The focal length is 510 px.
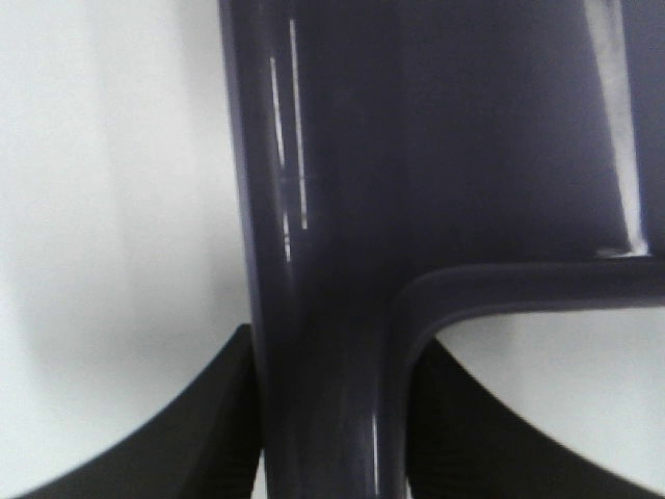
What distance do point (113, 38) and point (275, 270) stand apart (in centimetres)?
6.6

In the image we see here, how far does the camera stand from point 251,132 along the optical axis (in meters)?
0.125

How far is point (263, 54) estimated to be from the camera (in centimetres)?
12.1

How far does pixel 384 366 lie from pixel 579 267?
0.056 meters

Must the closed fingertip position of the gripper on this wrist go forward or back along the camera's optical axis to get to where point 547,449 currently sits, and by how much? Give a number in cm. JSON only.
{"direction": "back", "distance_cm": 5.1}

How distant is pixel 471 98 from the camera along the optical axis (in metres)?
0.126

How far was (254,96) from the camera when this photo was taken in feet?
0.404

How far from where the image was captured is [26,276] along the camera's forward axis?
0.437 ft

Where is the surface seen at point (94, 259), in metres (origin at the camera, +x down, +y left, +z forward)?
(0.008, 0.060, 0.132)

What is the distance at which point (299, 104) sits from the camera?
12.6 centimetres

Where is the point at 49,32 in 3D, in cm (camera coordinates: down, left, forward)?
(-4.4, 6.4, 11.8)

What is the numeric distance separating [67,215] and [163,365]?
46mm

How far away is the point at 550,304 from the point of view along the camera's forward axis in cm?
13.4

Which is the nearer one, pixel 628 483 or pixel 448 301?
pixel 628 483

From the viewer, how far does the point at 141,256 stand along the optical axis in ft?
0.430

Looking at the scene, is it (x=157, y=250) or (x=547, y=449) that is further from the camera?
(x=157, y=250)

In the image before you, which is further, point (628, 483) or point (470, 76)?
point (470, 76)

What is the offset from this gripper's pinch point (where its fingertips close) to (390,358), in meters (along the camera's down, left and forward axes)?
(0.001, -0.015, 0.008)

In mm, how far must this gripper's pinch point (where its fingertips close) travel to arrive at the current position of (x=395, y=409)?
23

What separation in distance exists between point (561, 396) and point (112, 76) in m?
0.140

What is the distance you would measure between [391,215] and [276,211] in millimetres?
29

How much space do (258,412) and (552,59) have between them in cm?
10.5

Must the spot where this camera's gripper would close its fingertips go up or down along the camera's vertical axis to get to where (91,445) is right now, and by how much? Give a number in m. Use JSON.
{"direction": "down", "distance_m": 0.030}

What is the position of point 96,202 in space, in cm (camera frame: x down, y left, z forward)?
(-0.6, 5.8, 12.8)

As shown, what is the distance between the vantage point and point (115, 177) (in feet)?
0.413
